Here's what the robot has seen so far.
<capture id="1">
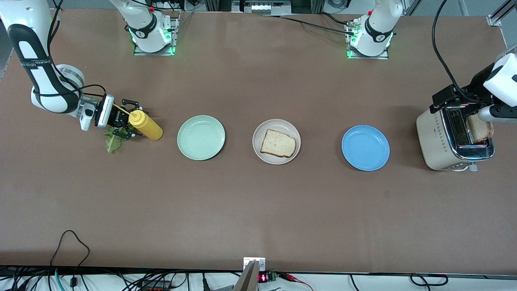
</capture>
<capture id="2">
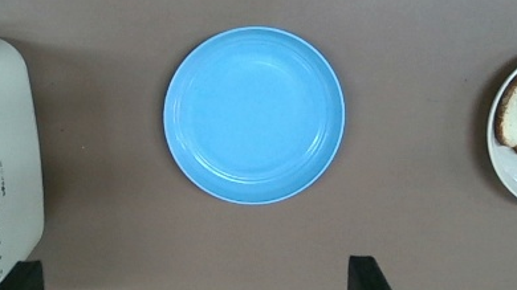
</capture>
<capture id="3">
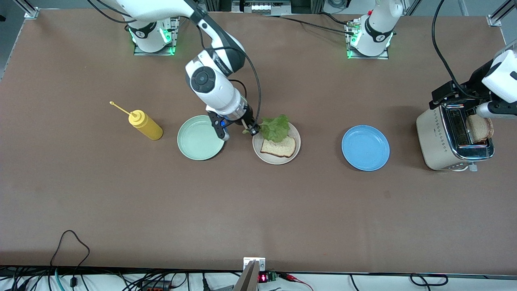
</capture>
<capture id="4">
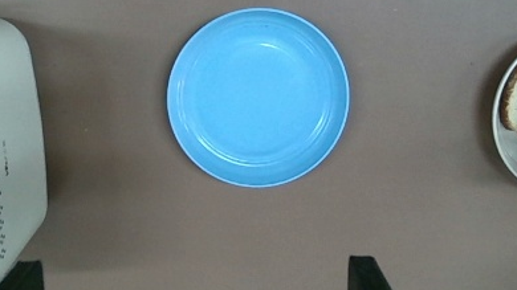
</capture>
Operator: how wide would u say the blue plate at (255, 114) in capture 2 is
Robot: 20.1 cm.
